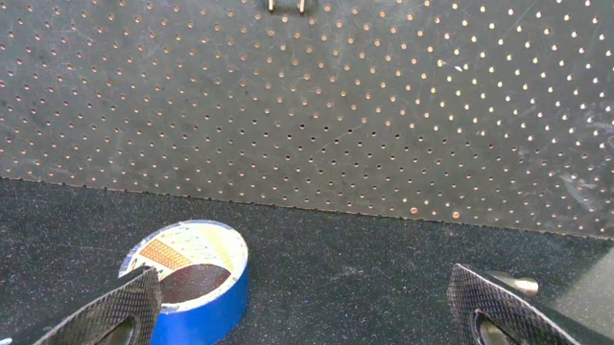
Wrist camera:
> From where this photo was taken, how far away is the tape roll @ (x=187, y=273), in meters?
roughly 0.283 m
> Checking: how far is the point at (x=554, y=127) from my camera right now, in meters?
roughly 0.327 m
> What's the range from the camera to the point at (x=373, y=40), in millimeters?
roughly 301 mm
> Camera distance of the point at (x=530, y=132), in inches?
roughly 13.0 in
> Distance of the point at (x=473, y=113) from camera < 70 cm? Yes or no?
yes
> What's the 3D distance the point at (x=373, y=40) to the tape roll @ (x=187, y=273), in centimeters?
roughly 27.8 cm
